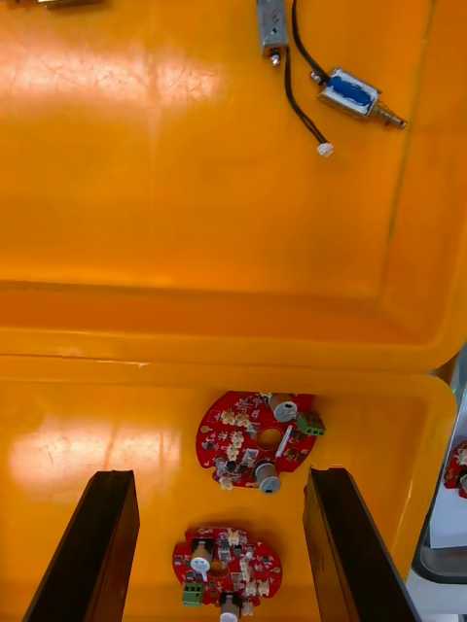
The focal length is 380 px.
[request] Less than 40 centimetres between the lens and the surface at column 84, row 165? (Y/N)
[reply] Y
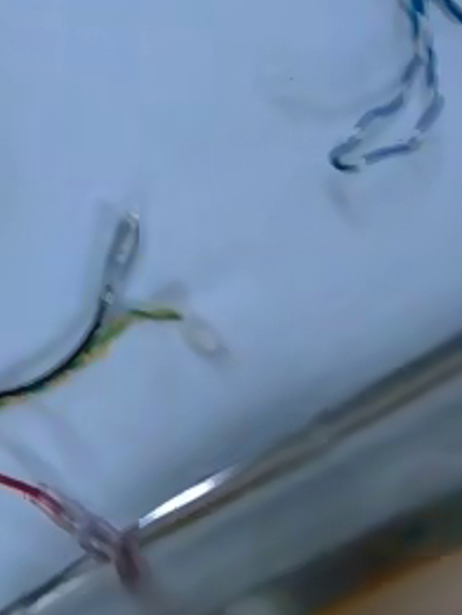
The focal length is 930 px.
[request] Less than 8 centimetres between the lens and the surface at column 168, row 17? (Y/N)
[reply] N
